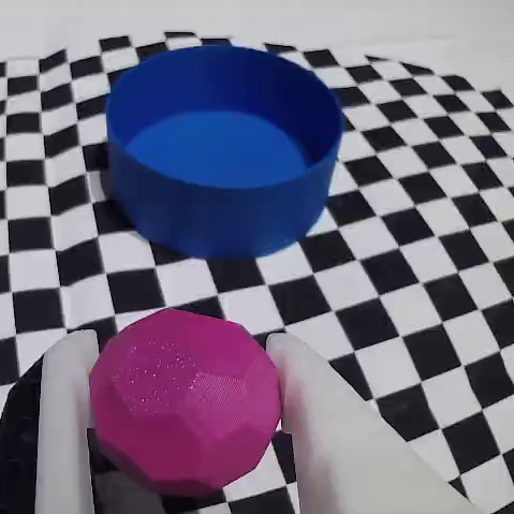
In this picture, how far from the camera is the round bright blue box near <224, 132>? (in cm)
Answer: 29.0 cm
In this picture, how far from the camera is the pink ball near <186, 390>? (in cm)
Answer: 9.7 cm
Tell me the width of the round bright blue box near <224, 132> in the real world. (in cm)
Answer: 9.0 cm
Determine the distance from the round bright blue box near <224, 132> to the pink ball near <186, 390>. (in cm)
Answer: 21.0 cm
